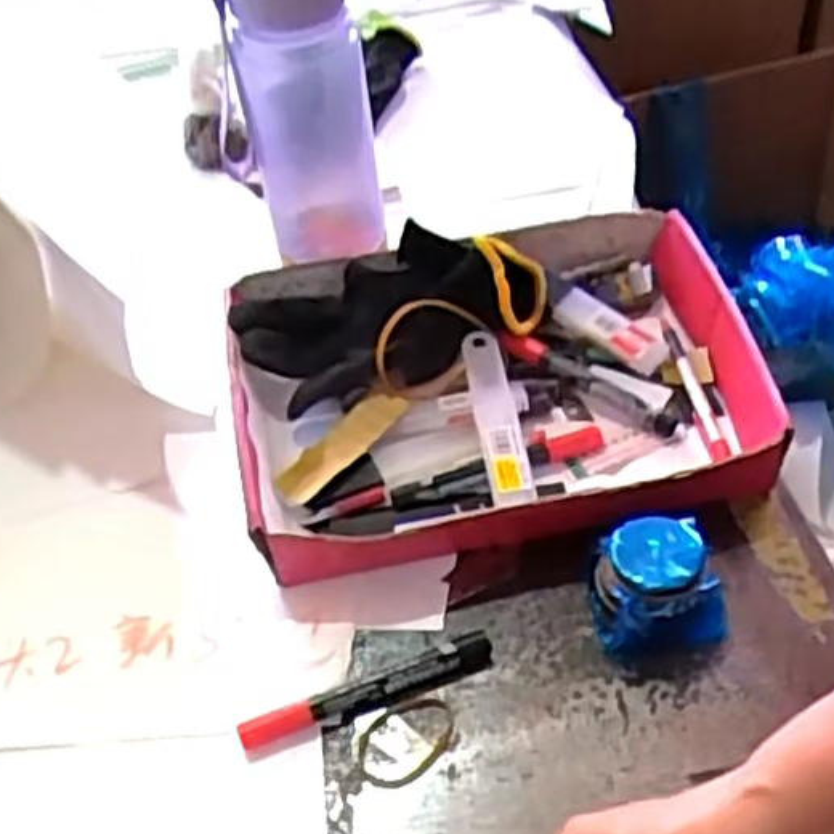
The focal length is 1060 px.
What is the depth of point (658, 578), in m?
0.541
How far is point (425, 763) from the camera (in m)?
0.539
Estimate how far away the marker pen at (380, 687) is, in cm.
55.7
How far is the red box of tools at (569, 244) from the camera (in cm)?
67.1
